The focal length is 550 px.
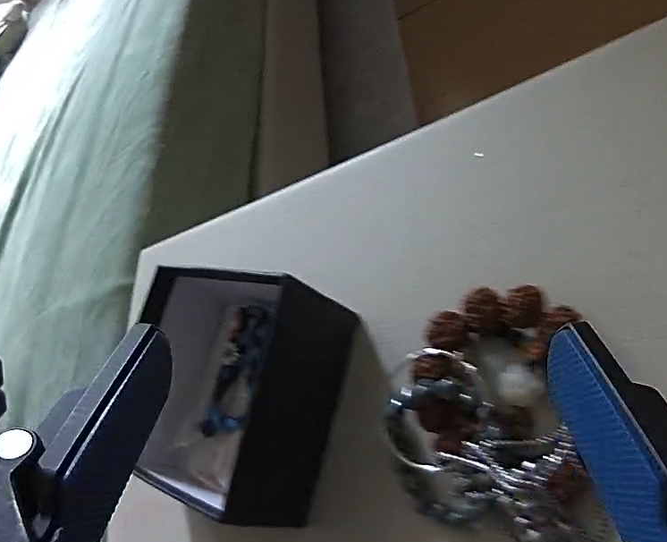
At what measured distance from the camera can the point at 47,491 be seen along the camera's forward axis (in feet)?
0.240

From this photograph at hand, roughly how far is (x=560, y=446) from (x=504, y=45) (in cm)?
84.3

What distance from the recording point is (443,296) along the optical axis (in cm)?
25.9

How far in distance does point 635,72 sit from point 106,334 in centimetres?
40.9

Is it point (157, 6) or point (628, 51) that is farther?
point (157, 6)

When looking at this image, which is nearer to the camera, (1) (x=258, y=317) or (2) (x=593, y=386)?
(2) (x=593, y=386)

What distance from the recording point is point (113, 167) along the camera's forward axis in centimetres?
54.2

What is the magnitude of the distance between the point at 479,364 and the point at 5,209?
758 millimetres

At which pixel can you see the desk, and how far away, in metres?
(662, 195), 0.206 metres

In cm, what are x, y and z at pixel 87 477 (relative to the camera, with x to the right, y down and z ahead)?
(-4.0, 3.5, 8.1)

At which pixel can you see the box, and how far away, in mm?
[299, 405], 249 mm

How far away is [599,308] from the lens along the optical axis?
0.687 ft

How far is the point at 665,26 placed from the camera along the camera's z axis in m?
0.226

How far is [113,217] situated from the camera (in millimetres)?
496

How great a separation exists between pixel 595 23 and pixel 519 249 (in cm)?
73.3

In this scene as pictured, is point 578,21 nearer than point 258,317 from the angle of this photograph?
No

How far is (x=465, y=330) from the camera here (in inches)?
8.84

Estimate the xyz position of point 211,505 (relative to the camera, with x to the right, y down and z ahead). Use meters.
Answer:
(-0.052, 0.103, 0.221)

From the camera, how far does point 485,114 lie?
0.281m
